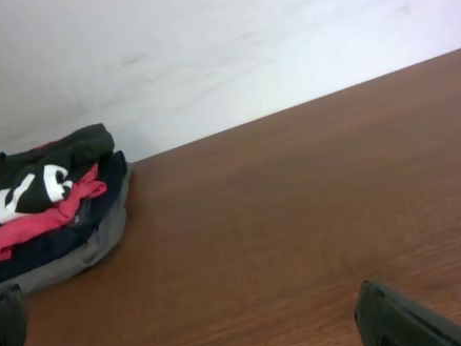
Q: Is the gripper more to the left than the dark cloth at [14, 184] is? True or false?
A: False.
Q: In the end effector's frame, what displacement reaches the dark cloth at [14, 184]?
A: Left by 21.6 cm, down by 11.3 cm, forward by 29.3 cm.
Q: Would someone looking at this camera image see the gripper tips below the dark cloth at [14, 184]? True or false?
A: True.
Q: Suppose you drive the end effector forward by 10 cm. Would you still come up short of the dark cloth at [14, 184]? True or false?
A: True.
